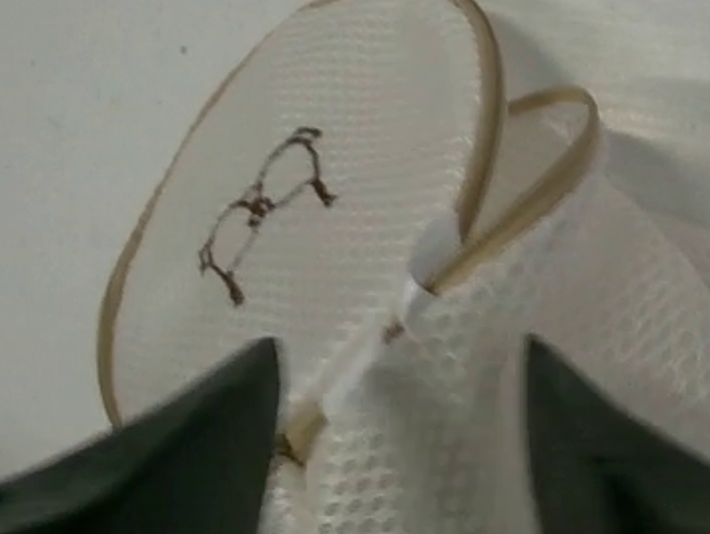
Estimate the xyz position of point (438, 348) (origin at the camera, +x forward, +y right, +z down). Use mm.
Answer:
(159, 17, 16)

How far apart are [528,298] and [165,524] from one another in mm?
98

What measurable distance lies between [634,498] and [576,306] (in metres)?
0.10

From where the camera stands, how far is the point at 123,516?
7.6 cm

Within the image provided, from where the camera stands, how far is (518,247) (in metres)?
0.16

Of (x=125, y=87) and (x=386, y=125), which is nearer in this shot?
(x=386, y=125)

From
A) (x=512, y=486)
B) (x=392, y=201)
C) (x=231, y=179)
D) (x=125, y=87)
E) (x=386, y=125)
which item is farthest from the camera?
(x=125, y=87)

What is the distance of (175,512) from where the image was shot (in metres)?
0.09

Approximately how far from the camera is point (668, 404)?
0.16m

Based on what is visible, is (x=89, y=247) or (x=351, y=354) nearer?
(x=351, y=354)

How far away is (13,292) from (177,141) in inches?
4.43

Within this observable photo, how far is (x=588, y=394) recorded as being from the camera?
0.11 metres

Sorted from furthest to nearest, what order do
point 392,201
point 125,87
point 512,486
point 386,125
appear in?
point 125,87 > point 386,125 > point 392,201 > point 512,486

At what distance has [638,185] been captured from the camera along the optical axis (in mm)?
225

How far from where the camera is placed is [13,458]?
362 millimetres

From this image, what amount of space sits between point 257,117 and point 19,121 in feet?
0.54

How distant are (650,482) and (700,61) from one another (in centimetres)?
17.3

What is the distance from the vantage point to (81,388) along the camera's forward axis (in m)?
0.34

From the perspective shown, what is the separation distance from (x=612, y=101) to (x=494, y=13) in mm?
50

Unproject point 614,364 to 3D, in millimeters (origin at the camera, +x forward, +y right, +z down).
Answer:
(163, 55, 21)

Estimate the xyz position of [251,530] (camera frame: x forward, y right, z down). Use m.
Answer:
(0.121, -0.015, 0.040)

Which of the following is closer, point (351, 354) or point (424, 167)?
point (351, 354)

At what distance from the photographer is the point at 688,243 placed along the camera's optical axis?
214 millimetres
